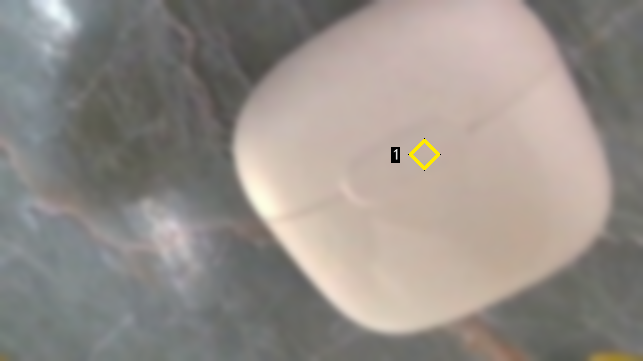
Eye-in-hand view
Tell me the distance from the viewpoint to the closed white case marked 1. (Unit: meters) 0.088
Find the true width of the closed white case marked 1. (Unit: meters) 0.043
